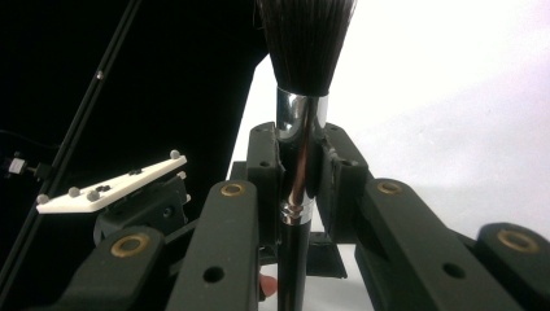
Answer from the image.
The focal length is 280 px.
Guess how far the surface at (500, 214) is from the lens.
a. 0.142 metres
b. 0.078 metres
a
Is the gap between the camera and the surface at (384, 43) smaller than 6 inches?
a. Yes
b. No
b
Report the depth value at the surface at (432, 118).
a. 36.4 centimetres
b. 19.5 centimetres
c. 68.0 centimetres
b
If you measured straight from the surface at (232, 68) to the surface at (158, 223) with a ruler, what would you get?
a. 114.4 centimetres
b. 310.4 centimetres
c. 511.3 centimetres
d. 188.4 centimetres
a
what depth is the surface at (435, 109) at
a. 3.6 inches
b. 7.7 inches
b
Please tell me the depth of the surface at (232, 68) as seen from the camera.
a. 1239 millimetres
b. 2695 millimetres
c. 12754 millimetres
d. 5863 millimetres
a
